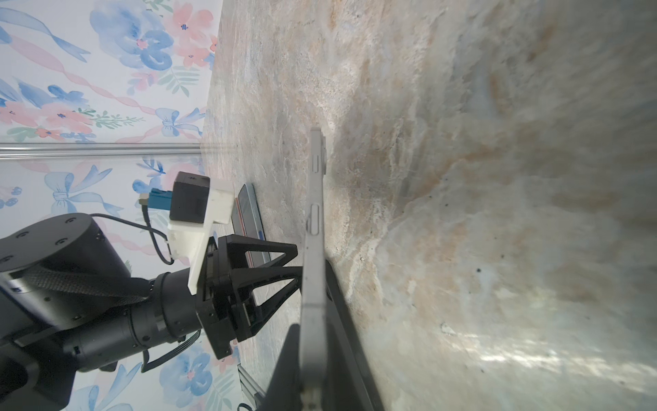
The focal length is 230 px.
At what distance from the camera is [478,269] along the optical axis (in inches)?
4.90

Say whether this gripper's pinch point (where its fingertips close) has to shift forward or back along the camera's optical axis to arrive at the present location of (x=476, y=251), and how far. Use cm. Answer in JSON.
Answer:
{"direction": "forward", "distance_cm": 3.0}

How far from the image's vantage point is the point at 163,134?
76.6cm

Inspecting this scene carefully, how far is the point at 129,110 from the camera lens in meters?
0.64

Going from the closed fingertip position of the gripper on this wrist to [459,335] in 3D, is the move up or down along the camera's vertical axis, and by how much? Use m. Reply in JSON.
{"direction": "down", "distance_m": 0.022}

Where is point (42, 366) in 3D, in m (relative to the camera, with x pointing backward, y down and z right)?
(-0.169, 0.111, -0.198)

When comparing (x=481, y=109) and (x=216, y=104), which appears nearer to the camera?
(x=481, y=109)

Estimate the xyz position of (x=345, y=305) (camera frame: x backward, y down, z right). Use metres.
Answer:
(-0.228, 0.092, 0.034)

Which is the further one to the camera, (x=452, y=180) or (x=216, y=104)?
(x=216, y=104)

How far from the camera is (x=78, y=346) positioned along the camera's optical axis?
0.19 m

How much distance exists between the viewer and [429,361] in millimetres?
156

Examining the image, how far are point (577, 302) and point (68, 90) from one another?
0.86 meters

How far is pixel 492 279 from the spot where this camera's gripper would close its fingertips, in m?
0.10

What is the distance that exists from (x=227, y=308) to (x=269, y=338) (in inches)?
10.93

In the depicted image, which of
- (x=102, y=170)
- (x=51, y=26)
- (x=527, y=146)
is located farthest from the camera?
(x=102, y=170)

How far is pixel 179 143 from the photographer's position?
0.83m

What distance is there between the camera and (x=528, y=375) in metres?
0.11

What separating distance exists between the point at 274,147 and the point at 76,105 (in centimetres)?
61.7

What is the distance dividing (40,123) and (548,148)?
958 millimetres

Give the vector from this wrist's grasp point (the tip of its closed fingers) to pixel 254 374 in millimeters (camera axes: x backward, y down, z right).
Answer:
(-484, 347, -141)

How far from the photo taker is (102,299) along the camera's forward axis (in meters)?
0.18

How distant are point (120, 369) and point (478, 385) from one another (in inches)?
32.93

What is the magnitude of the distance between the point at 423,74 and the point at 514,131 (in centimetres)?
5.8

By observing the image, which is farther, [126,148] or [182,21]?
[126,148]

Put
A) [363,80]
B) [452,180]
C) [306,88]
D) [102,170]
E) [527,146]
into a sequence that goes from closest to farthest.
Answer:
1. [527,146]
2. [452,180]
3. [363,80]
4. [306,88]
5. [102,170]

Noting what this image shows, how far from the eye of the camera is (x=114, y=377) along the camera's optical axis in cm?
60.6

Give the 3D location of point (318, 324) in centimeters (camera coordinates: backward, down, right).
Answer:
(-7.0, 3.3, 0.2)
